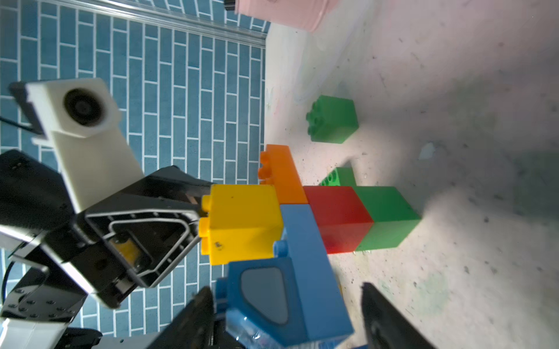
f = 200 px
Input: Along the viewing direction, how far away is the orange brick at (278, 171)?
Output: ~13.8 centimetres
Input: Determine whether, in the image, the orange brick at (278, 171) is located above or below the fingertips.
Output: above
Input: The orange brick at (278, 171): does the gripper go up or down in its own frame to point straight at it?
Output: up
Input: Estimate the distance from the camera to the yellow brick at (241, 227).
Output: ~10.1 centimetres
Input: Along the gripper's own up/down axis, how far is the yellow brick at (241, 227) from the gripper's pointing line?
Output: 2.3 centimetres up
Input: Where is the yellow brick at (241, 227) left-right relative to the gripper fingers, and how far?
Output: 2.1 centimetres left
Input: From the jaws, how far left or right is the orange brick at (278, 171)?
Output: 0.4 centimetres left
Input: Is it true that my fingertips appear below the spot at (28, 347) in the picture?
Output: no
